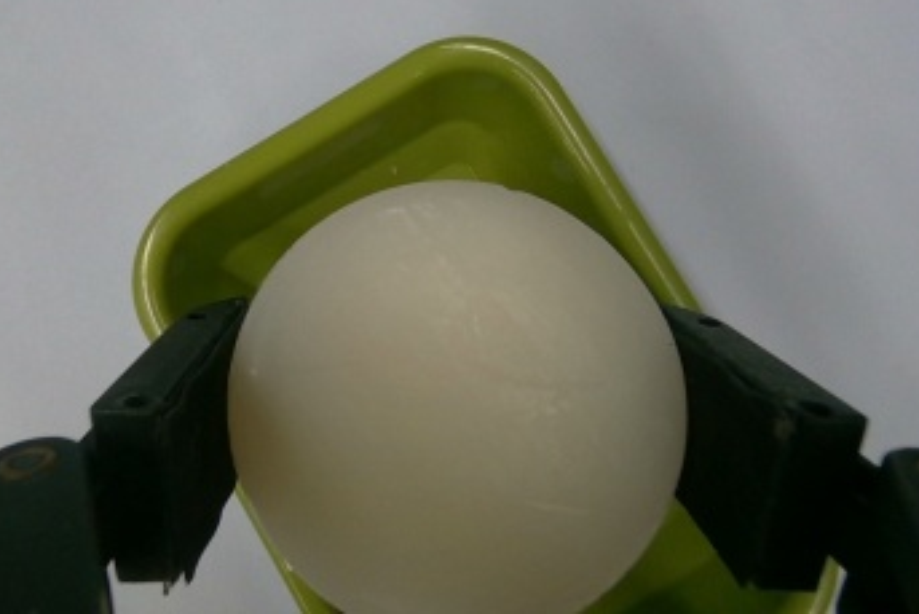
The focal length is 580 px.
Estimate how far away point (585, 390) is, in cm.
6.9
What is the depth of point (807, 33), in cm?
14.2
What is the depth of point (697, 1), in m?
0.14
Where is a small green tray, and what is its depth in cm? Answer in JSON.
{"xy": [462, 113], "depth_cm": 12.6}
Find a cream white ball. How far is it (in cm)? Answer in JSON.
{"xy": [459, 392], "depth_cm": 6.8}
